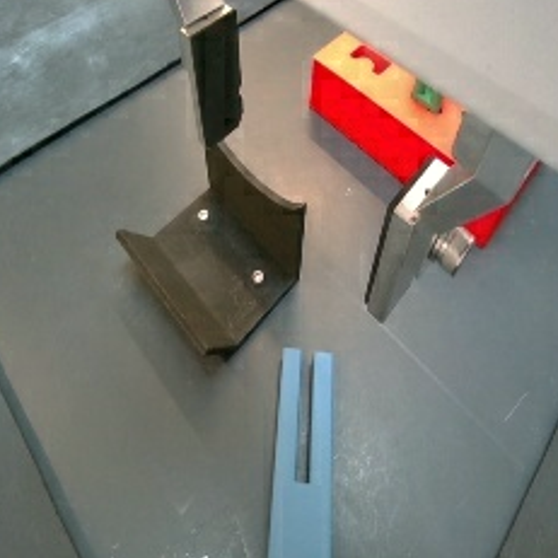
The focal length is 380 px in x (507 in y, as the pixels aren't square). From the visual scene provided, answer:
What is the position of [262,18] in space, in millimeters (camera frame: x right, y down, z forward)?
(-25, -286, 544)

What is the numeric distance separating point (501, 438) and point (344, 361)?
0.12 metres

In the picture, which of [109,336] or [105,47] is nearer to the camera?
[109,336]

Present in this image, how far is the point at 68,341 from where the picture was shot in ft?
1.03

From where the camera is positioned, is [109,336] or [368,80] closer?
[109,336]

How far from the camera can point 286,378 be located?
28.6 centimetres

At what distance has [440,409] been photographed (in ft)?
0.97

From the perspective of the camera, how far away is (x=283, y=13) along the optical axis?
0.55 meters

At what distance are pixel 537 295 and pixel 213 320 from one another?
29.2 centimetres

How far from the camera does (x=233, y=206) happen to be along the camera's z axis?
14.26 inches

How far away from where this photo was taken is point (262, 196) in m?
0.31

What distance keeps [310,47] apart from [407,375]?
0.37m

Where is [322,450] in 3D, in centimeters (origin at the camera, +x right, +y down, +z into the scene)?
(3.0, 9.0, 26.5)

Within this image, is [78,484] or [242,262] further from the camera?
[242,262]

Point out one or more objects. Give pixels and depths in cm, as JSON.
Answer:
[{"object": "bar", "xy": [303, 520], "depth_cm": 24.5}]

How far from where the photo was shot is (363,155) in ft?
1.38

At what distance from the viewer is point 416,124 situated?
1.206ft

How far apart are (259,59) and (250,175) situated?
0.764ft
